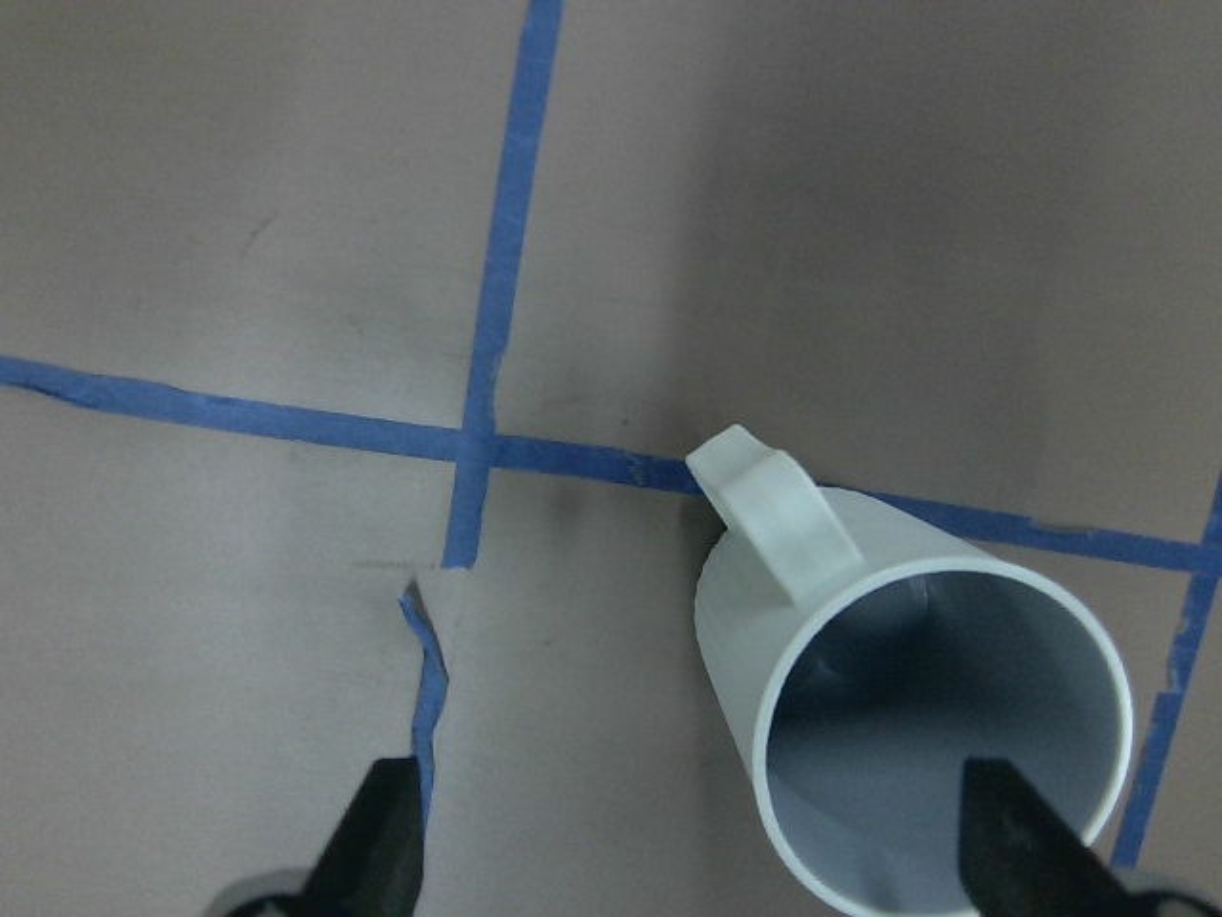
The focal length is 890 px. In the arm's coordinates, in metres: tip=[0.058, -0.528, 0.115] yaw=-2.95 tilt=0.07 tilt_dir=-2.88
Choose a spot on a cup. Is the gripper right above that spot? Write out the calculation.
Cup: pixel (881, 654)
Where the gripper would land: (631, 608)
Error right in the picture ≈ 0.076 m
Error up in the picture ≈ -0.016 m
Picture right, in the arm's axes = (cos(yaw), sin(yaw)) = (cos(-2.95), sin(-2.95)) = (-0.982, -0.190)
Picture up, in the arm's axes = (-sin(yaw), cos(yaw)) = (0.190, -0.982)
Move = error right * picture right + error up * picture up = 0.076 * (-0.982, -0.190) + (-0.016) * (0.190, -0.982) = (-0.078, 0.001) m
Goal = tip + move = (0.058, -0.528) + (-0.078, 0.001) = (-0.020, -0.527) m
Length of the move = sqrt((-0.078)^2 + 0.001^2) = 0.078 m
Lined up (within 0.02 m)? 0.078 >= 0.02, so no
